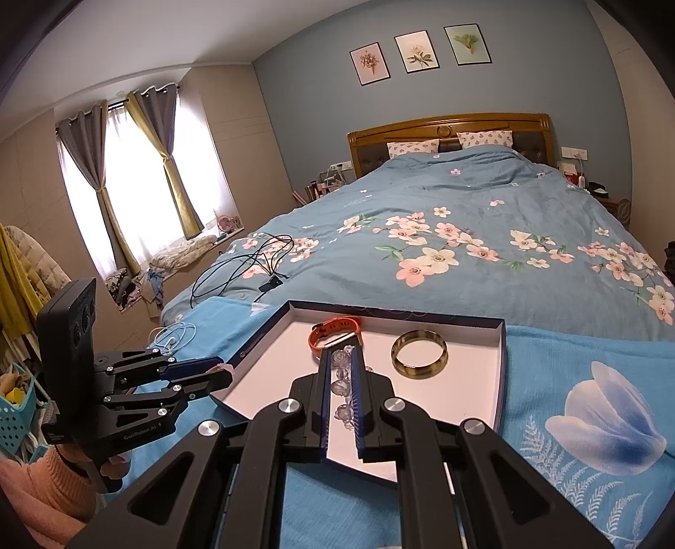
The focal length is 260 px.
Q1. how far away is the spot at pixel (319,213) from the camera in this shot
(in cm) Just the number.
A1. 124.1

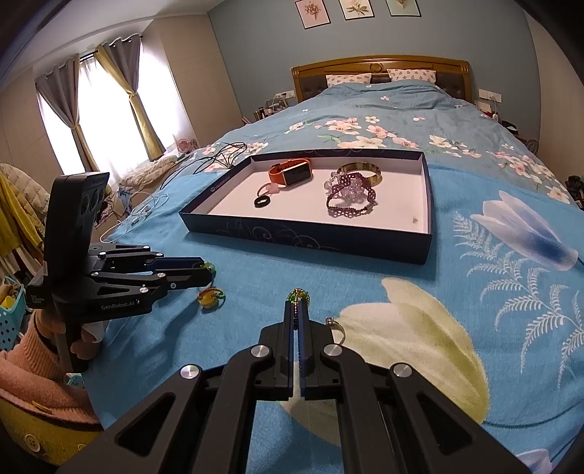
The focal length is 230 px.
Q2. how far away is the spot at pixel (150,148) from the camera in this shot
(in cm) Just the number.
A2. 197.9

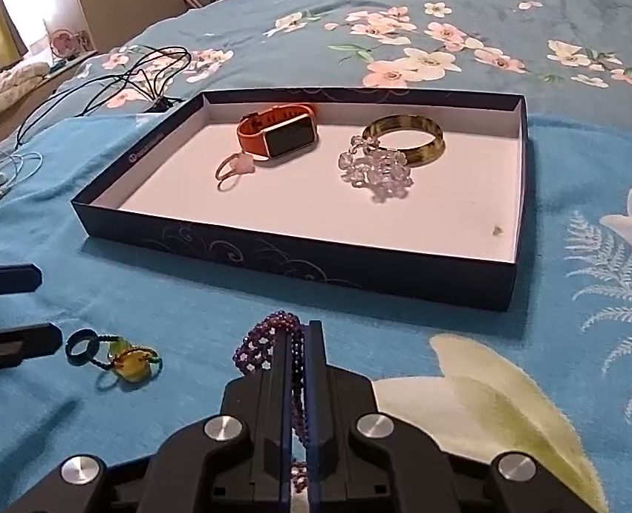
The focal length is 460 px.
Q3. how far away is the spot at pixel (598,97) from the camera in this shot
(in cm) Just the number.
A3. 50.9

